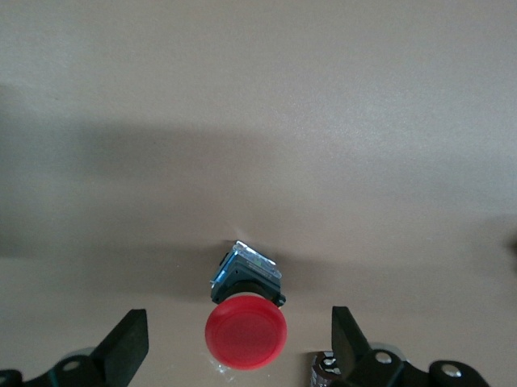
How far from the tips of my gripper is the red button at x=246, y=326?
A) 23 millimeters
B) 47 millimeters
A
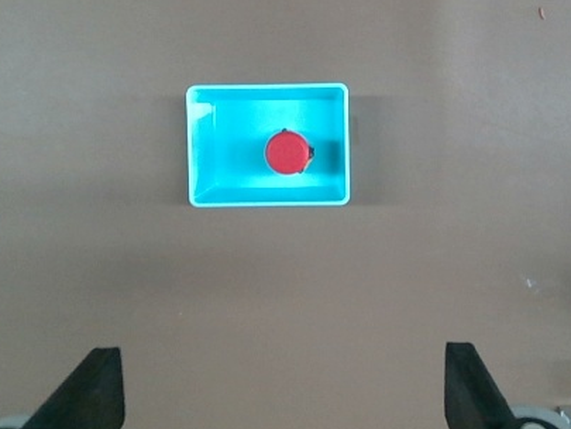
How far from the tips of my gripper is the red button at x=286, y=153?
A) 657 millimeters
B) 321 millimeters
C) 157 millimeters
B
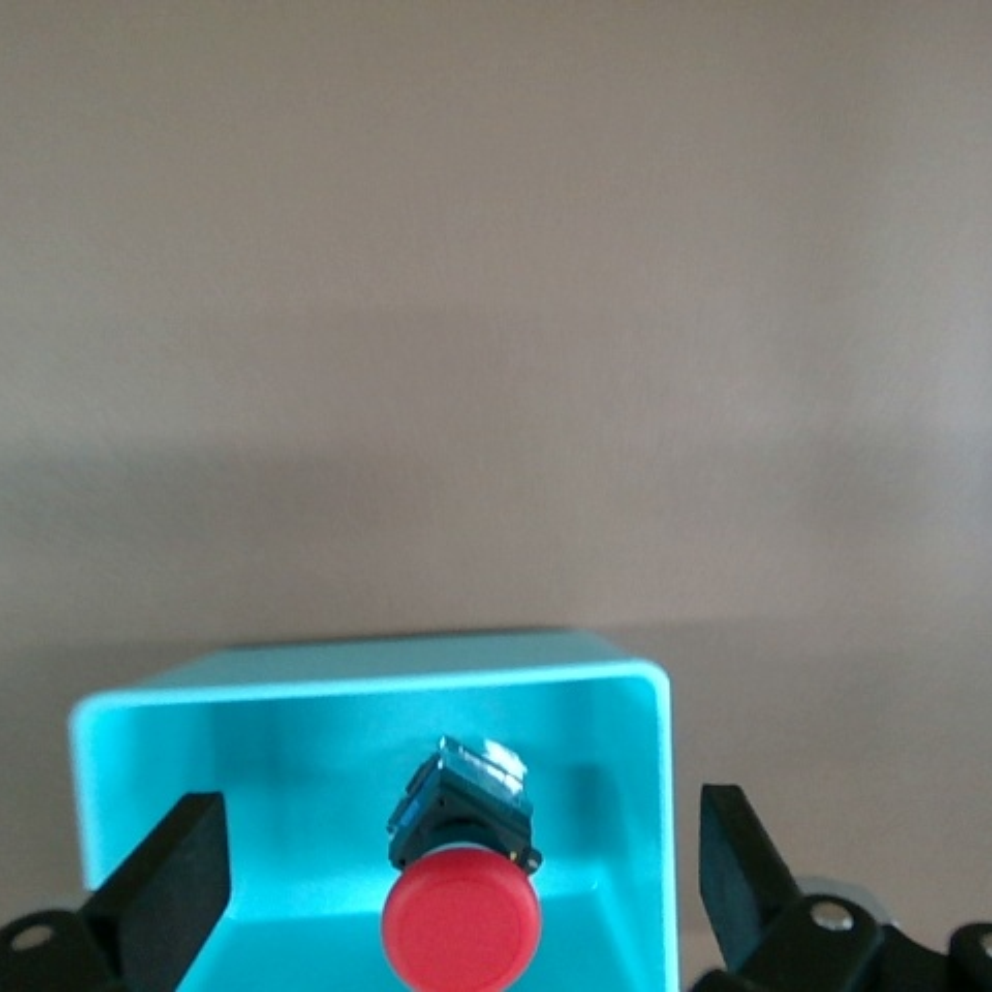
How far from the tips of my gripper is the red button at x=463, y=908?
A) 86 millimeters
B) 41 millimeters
B
